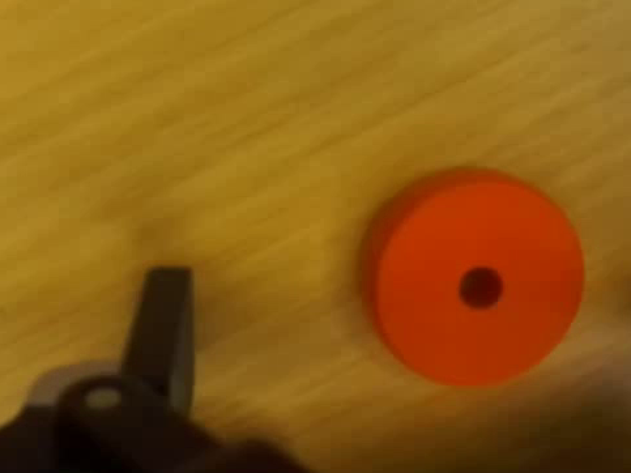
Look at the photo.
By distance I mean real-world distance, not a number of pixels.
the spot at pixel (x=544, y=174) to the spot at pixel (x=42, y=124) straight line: 3.3 inches.
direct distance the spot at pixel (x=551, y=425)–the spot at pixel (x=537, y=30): 2.8 inches.
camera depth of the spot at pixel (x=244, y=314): 6.5 inches.
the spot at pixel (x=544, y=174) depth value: 6.6 inches.
